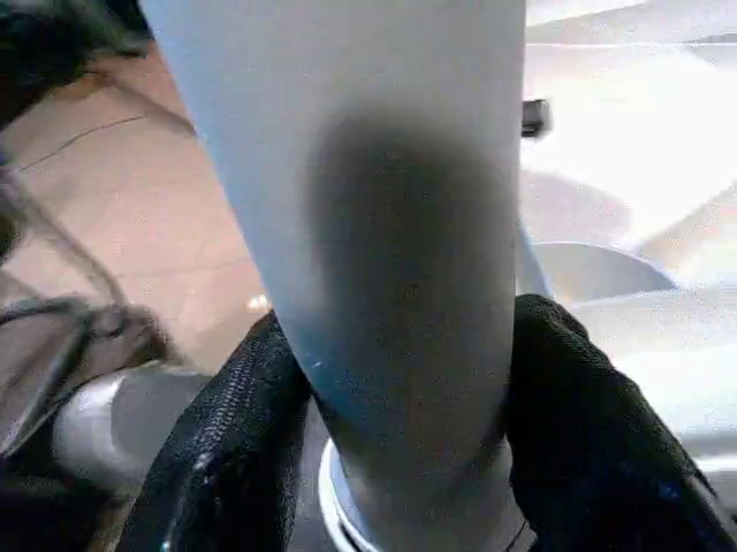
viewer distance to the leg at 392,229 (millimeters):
57
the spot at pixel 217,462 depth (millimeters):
63
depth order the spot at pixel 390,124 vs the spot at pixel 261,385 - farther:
spot at pixel 261,385
